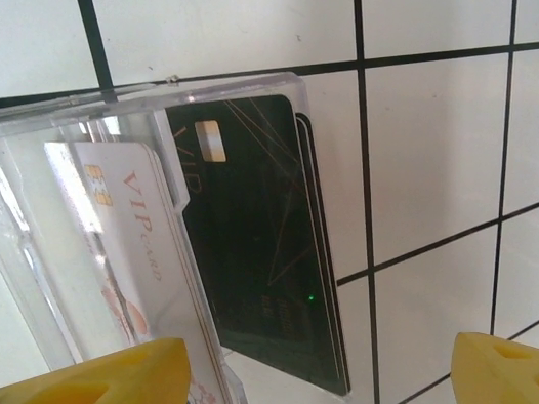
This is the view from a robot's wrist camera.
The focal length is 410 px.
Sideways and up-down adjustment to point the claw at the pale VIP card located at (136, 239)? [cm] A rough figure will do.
5 left, then 2 up
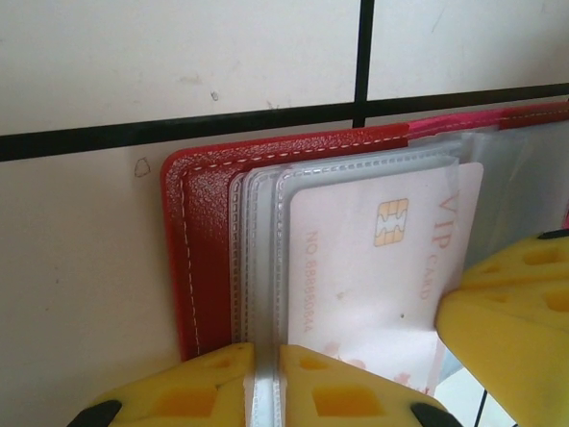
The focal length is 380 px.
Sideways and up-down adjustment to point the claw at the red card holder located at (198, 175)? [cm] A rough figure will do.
1 left, then 5 up
